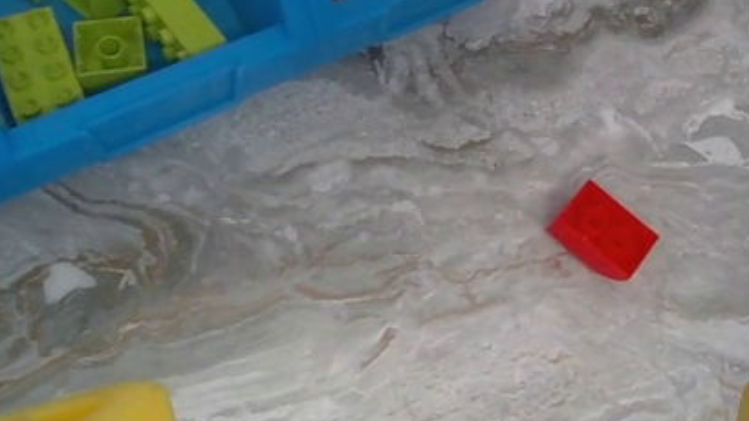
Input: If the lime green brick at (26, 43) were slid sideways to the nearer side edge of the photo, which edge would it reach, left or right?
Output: left
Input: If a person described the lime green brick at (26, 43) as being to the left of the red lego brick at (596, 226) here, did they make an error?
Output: no
